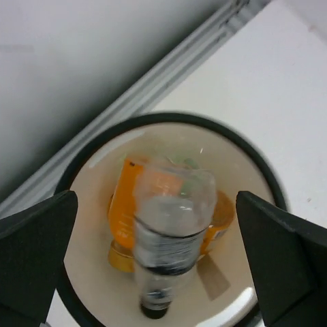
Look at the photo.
The distance of pixel (89, 189) from the black cap at (154, 313) is about 0.13m.
A straight line from pixel (311, 27) to pixel (81, 262) would be 0.57m long.
Relative to the camera, the black cap at (154, 313) sits at a depth of 0.24m.
The additional distance from the camera to pixel (81, 262), beyond pixel (267, 212), is 0.12m.
As for pixel (71, 107) and pixel (89, 189), the farther away is pixel (71, 107).
Along the camera's viewing axis, pixel (187, 107) is 0.49m out.
